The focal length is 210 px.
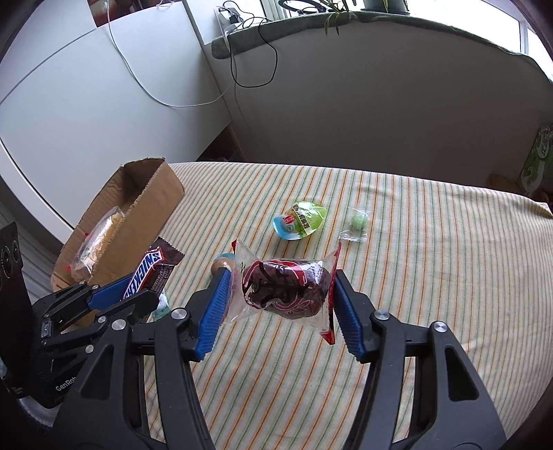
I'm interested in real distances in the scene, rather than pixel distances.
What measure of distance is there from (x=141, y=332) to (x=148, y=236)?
0.21 meters

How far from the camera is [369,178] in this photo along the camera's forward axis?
228 mm

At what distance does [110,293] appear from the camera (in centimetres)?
12.9

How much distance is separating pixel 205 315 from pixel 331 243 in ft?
0.47

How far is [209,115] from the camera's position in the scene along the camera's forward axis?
0.62 meters

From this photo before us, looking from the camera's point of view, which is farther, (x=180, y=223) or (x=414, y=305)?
(x=180, y=223)

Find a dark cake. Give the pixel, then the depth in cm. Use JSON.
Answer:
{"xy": [283, 289], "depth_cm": 10.0}

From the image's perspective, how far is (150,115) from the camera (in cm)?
42.9

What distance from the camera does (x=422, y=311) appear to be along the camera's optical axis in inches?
5.17

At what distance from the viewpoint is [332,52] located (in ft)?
1.33

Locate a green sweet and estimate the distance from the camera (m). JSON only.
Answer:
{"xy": [358, 222], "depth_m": 0.186}

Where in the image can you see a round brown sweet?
(219, 265)

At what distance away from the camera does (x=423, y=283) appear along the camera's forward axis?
145 millimetres

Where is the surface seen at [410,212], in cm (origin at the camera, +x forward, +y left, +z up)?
(18.8, -13.6, 0.7)

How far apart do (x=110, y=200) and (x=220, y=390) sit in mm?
363

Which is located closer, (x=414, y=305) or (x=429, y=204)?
(x=414, y=305)

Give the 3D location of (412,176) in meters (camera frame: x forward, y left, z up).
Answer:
(0.595, -0.446, 0.140)

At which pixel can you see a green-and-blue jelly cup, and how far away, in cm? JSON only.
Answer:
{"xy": [301, 220], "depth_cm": 19.5}

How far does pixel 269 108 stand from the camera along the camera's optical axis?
2.010 feet

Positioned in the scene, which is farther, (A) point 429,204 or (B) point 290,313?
(A) point 429,204

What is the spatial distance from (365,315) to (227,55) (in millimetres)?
704
